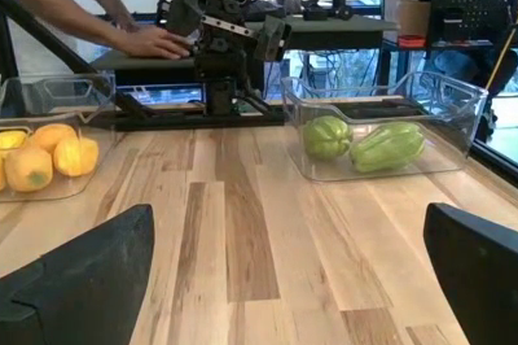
**Not the length, the width: how wide is the yellow toy lemon at pixel column 78, row 149?**
~5.5 centimeters.

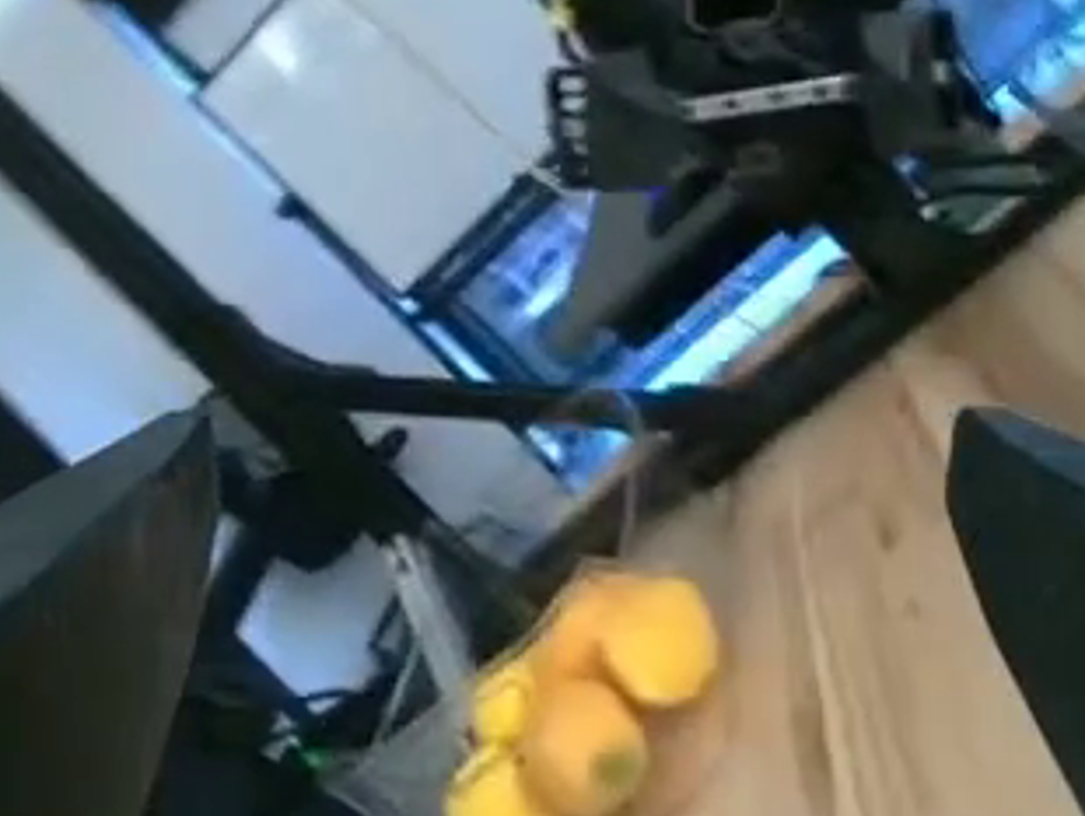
**Not the length, the width: how wide is the orange-yellow fruit at pixel column 582, row 740?**
~5.4 centimeters.

